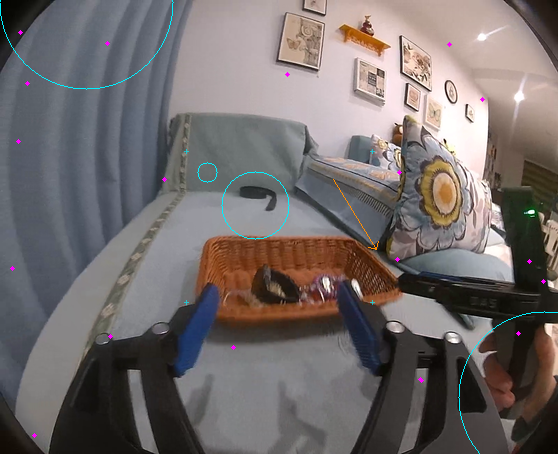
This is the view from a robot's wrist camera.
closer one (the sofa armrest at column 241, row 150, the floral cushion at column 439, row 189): the floral cushion
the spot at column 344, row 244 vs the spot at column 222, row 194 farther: the spot at column 222, row 194
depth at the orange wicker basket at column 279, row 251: 39 centimeters
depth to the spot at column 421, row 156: 43 centimeters
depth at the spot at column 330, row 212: 83 centimeters
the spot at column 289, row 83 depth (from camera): 117 centimeters
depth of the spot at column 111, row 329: 21 centimeters
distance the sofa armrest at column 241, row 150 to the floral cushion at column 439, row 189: 97 centimeters
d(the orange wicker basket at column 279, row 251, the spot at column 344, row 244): 13 centimeters
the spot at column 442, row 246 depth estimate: 46 centimeters
